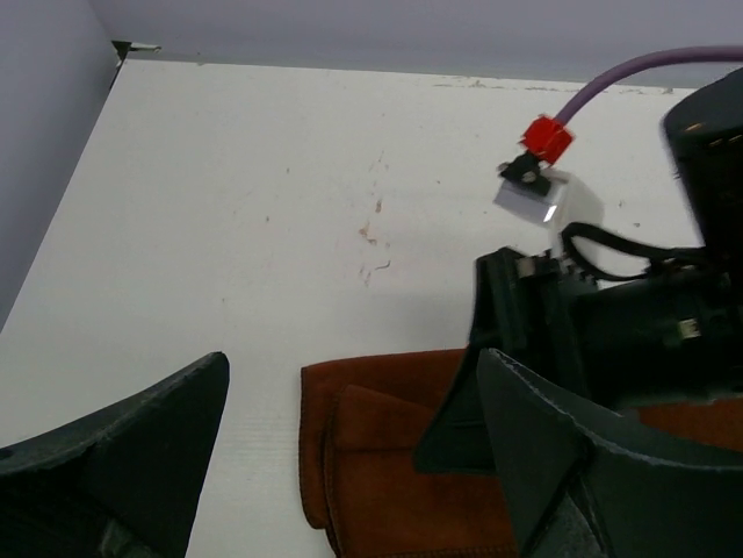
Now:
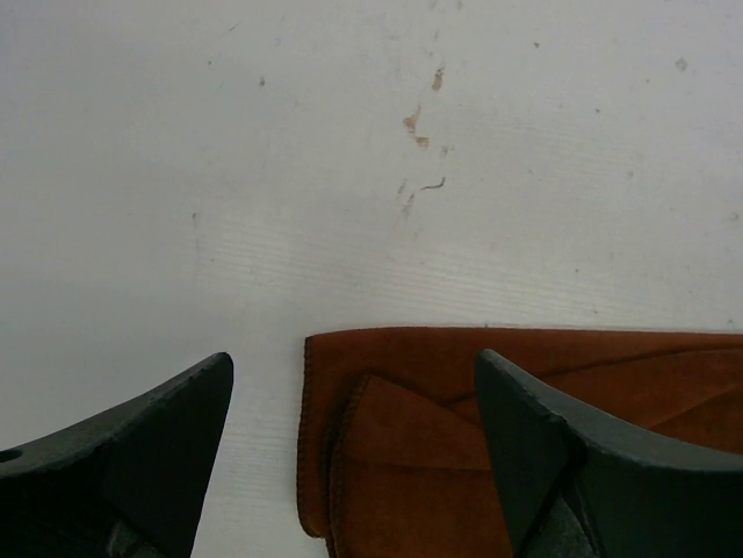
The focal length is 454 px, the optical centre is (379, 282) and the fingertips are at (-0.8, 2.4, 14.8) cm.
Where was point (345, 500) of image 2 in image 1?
[337, 484]
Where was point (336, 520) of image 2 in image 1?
[333, 508]
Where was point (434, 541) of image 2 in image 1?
[412, 513]
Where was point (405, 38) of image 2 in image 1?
[356, 187]
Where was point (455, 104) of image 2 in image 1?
[391, 218]
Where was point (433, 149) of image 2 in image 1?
[380, 245]
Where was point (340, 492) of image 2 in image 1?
[333, 478]
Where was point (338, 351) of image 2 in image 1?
[325, 373]
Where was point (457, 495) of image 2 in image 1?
[424, 468]
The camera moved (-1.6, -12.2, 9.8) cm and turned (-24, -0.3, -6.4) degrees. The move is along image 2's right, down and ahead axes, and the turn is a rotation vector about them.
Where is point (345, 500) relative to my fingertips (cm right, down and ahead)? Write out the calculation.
Match in image 1: (337, 484)
Lens distortion: small
Corrected for the turn = (337, 484) rotated by (24, 0.3, 6.4) degrees = (333, 277)
Parallax in y = 277 - 500 = -223 px
Pixels from centre = 277 - 282 = -5 px
Depth = (focal length * move down - pixels from centre * move ahead) / parallax = (454 * (-12.2) - (-5) * 9.8) / (-223) = (-5538.8 - (-49)) / (-223) = -5489.8 / (-223) = 24.6 cm
Right of the camera = (x - centre x) * depth / focal length = (345 - 379) * 24.6 / 454 = -1.8 cm
Down from the camera = (y - centre y) * depth / focal length = (500 - 282) * 24.6 / 454 = 11.8 cm
Offset = (right, down, depth) - fingertips = (-1.8, 11.8, 24.6) - (-0.8, 2.4, 14.8) = (-1.0, 9.4, 9.8) cm
Between the fingers? no
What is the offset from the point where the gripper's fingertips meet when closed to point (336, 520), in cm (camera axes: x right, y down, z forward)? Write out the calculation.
Match in image 1: (333, 508)
Lens distortion: small
Corrected for the turn = (333, 508) rotated by (24, 0.3, 6.4) degrees = (328, 296)
Parallax in y = 296 - 520 = -224 px
Pixels from centre = 296 - 282 = 14 px
Depth = (focal length * move down - pixels from centre * move ahead) / parallax = (454 * (-12.2) - 14 * 9.8) / (-224) = (-5538.8 - 137.2) / (-224) = -5676 / (-224) = 25.3 cm
Right of the camera = (x - centre x) * depth / focal length = (336 - 379) * 25.3 / 454 = -2.4 cm
Down from the camera = (y - centre y) * depth / focal length = (520 - 282) * 25.3 / 454 = 13.3 cm
Offset = (right, down, depth) - fingertips = (-2.4, 13.3, 25.3) - (-0.8, 2.4, 14.8) = (-1.6, 10.9, 10.5) cm
Between the fingers? no
